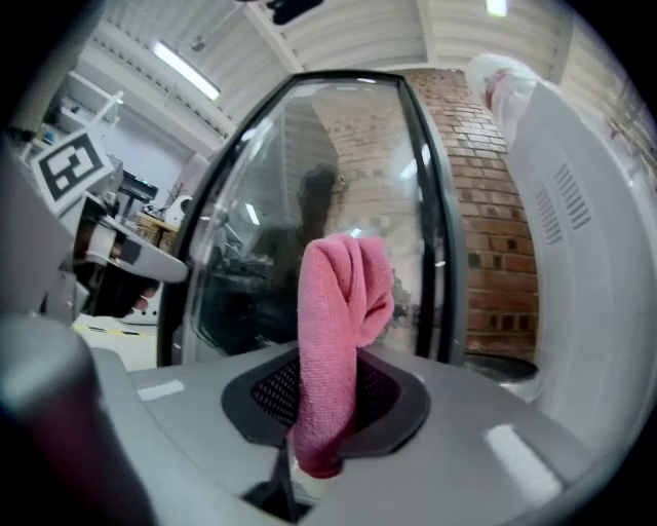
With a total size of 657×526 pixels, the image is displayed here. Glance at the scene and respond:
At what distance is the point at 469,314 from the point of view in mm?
342

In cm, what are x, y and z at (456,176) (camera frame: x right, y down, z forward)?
(47.6, -33.0, 44.6)

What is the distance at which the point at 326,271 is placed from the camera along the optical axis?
0.091 m

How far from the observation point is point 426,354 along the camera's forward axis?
12.8cm

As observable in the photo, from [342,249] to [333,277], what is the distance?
0.064 feet

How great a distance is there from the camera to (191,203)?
7.28 inches

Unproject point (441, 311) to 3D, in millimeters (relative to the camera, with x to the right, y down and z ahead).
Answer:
(109, 47, 129)

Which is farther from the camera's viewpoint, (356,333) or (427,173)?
(427,173)

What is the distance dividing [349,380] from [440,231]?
16.4 centimetres

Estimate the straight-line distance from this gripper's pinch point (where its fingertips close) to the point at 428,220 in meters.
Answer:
0.167

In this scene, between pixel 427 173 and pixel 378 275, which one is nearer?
pixel 378 275

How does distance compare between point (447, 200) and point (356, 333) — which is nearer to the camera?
point (356, 333)

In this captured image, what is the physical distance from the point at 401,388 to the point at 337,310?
4.9 cm

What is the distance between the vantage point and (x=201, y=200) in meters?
0.194

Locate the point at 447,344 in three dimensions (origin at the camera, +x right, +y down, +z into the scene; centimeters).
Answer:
(10.9, 7.6, 11.5)

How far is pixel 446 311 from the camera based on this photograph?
0.413 ft

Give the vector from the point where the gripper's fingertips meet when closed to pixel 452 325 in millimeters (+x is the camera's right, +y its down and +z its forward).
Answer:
(120, 4, 10)

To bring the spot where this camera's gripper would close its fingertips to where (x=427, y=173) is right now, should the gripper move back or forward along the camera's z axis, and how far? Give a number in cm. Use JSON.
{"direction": "forward", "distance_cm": 6.1}

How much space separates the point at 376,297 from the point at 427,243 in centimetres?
10.2

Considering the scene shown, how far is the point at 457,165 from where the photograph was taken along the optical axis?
44.9cm

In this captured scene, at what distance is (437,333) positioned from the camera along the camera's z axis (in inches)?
4.99

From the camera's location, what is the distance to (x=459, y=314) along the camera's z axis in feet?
0.378

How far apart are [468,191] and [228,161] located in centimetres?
70.8

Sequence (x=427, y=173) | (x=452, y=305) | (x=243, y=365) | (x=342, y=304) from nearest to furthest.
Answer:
(x=243, y=365)
(x=342, y=304)
(x=452, y=305)
(x=427, y=173)

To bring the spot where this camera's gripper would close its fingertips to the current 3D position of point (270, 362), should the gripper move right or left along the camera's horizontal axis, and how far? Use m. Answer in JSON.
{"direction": "left", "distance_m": 0.023}

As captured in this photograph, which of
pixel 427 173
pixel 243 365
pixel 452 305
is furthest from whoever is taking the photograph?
pixel 427 173
